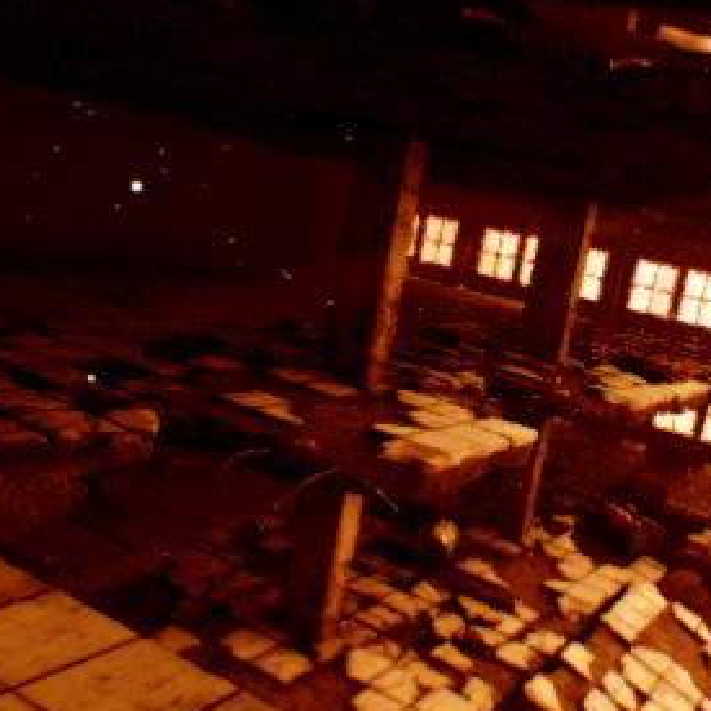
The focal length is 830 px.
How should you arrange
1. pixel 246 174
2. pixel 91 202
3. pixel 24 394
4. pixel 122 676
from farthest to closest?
pixel 246 174 > pixel 91 202 > pixel 24 394 > pixel 122 676

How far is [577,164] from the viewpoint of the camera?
305 inches

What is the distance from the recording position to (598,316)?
2223 cm

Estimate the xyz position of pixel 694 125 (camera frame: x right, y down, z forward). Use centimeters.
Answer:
(181, -124, 412)

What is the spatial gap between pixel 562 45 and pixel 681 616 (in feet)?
34.4

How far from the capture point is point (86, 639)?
366cm

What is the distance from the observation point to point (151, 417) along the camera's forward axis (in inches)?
270

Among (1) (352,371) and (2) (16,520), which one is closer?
(2) (16,520)

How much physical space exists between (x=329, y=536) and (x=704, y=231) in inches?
406

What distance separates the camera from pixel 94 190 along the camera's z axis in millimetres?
15260

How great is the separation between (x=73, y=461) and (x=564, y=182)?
6073 mm

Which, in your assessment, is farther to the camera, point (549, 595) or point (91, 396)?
point (549, 595)

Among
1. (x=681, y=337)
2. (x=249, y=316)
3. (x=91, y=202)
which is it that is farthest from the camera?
(x=681, y=337)

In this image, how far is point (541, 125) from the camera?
5.47m

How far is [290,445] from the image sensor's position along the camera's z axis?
6743 millimetres

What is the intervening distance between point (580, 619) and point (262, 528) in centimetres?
480

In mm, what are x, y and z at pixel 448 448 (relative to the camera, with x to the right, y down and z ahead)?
(832, 782, 7007)

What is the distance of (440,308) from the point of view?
1824 centimetres

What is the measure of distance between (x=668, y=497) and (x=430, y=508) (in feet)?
21.9

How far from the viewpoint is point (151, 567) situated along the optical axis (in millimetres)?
11020

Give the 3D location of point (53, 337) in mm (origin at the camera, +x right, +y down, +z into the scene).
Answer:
(-2774, -186, 8873)

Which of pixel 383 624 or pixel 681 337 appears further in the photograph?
pixel 681 337

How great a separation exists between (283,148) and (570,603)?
10639mm
